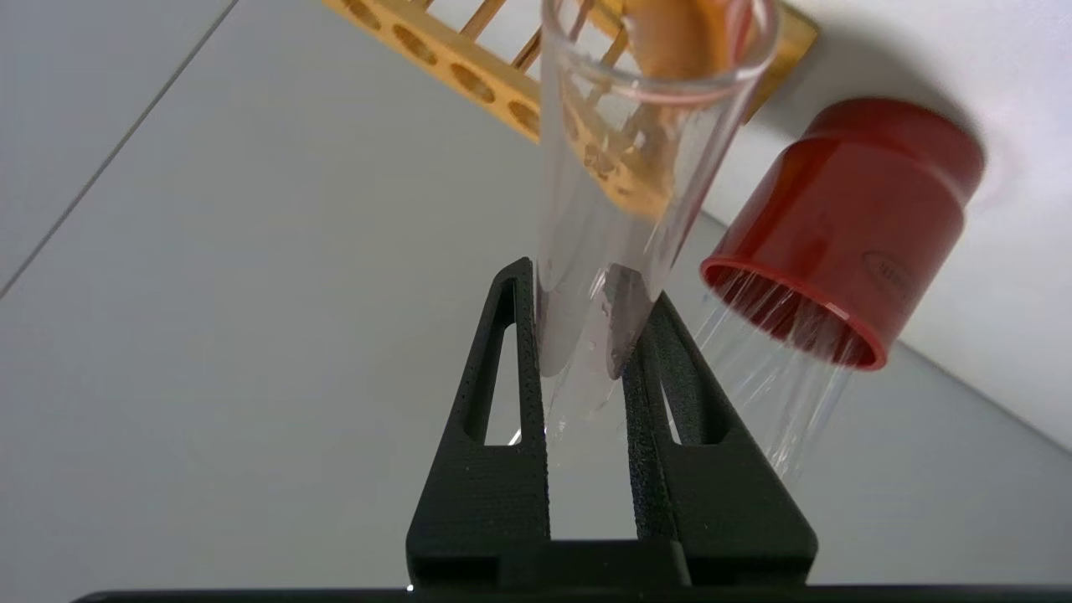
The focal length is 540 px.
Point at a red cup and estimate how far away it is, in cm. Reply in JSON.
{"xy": [842, 233], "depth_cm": 19.8}
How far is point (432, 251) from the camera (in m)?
0.422
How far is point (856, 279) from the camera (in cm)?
19.4
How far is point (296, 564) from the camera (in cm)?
40.7
